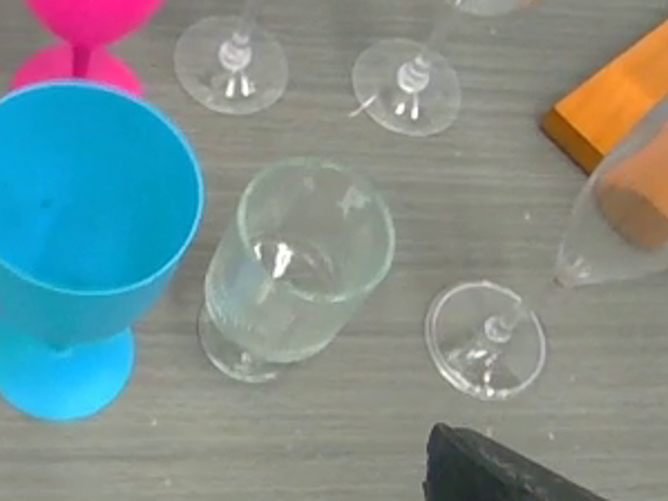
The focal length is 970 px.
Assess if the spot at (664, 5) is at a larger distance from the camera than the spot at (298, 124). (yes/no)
Yes.

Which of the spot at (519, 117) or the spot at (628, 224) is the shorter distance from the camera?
The spot at (628, 224).

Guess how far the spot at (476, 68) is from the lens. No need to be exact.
628 millimeters.

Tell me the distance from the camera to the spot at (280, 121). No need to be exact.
565 millimeters.

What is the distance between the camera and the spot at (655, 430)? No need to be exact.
548 millimeters.

